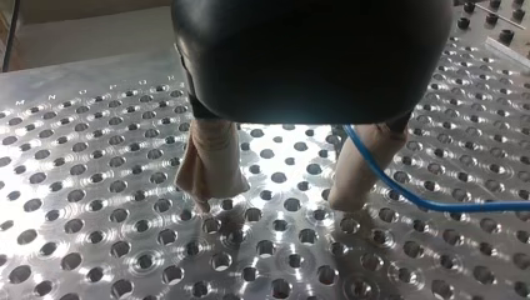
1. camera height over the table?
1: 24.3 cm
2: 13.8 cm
2
